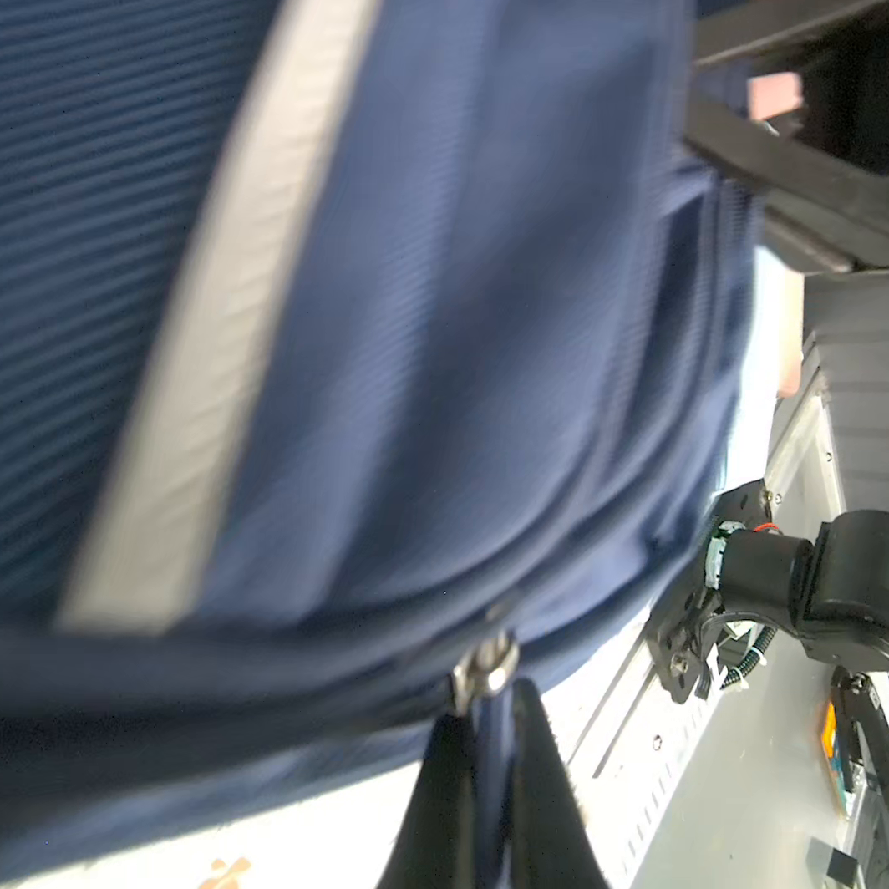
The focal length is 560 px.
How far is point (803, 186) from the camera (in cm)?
12.8
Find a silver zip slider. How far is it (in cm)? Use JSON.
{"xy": [487, 667], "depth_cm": 7.9}
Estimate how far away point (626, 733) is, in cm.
35.7
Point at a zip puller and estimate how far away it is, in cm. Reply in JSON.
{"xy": [493, 795], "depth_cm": 7.0}
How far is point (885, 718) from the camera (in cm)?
63.0
